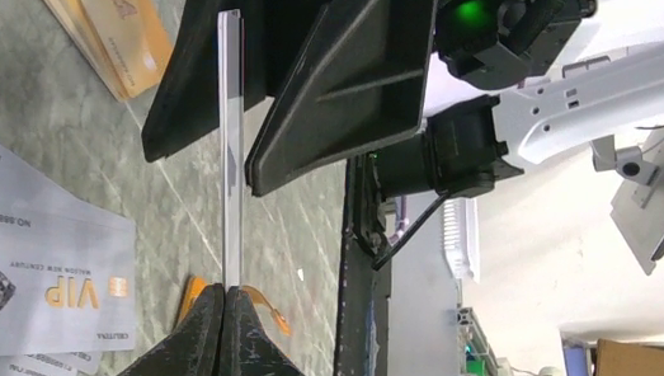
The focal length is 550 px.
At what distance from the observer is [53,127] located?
0.727 feet

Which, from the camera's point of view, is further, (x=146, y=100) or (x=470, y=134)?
(x=470, y=134)

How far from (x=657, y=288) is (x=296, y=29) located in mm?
2119

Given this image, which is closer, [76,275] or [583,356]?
[76,275]

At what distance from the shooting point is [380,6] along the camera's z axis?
200 millimetres

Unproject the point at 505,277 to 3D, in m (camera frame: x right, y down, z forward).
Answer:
(0.589, 0.313, 1.971)

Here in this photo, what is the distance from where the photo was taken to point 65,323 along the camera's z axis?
0.200m

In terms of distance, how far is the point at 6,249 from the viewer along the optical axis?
18.3cm

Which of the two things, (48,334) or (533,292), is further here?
(533,292)

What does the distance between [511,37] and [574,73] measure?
0.215 meters

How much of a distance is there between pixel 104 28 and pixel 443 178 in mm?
390

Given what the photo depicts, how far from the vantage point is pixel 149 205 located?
0.270 meters

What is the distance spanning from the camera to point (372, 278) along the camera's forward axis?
56.8 cm

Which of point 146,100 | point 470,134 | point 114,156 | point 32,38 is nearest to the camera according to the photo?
point 32,38

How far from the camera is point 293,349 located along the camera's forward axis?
384 millimetres

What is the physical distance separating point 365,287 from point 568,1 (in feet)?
1.024

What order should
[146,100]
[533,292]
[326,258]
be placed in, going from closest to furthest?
[146,100] → [326,258] → [533,292]

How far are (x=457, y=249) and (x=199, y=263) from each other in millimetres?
711

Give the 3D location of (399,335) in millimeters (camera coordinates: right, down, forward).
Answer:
(74, 168, 626)

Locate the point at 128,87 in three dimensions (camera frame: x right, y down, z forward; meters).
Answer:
(-0.101, -0.050, 0.266)

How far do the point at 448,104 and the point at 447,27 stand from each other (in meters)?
0.266

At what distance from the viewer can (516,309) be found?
2.227m

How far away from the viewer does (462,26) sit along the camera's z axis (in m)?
0.312
